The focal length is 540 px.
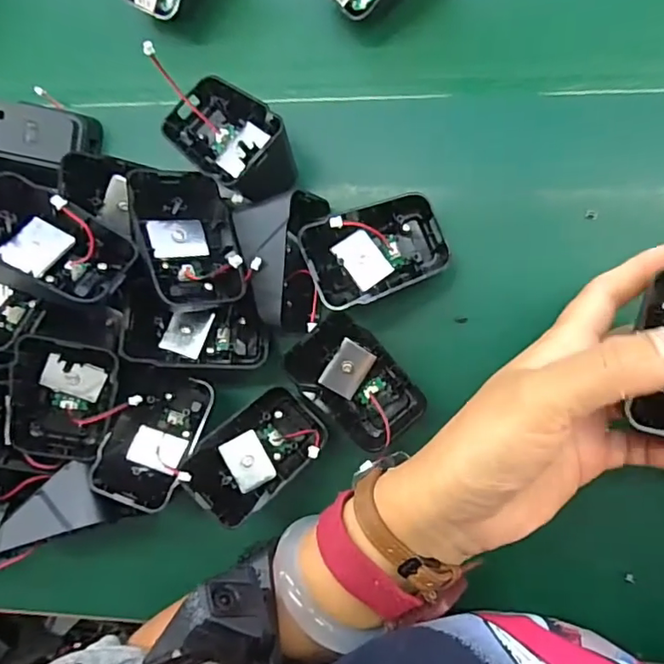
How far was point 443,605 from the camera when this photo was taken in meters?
0.22

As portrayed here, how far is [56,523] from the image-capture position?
0.948 ft

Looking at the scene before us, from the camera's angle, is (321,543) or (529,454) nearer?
(529,454)

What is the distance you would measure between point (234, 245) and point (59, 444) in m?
0.14

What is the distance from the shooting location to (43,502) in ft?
0.98

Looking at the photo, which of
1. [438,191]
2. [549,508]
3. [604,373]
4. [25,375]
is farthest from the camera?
[438,191]

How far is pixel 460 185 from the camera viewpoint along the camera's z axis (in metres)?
0.33

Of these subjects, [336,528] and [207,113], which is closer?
[336,528]

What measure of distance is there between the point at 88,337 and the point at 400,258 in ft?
0.54

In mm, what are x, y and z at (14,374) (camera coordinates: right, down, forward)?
(-149, 21, 281)

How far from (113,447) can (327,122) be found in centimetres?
21.2

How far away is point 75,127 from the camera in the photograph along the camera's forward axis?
0.32 m

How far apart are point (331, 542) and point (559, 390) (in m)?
0.12

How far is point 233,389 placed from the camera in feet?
1.06

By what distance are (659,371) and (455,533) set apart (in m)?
0.10

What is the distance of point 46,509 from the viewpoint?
0.970ft

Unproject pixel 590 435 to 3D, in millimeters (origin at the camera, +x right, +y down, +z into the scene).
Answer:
(113, 46, 223)

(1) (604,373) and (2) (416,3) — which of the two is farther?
(2) (416,3)

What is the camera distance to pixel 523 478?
184mm

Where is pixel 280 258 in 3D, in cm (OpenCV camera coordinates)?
(-2.2, -3.4, 26.3)

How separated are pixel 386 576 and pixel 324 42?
11.22 inches

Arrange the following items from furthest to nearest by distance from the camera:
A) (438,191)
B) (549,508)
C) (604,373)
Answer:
(438,191) > (549,508) > (604,373)

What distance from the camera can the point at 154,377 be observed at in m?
0.31
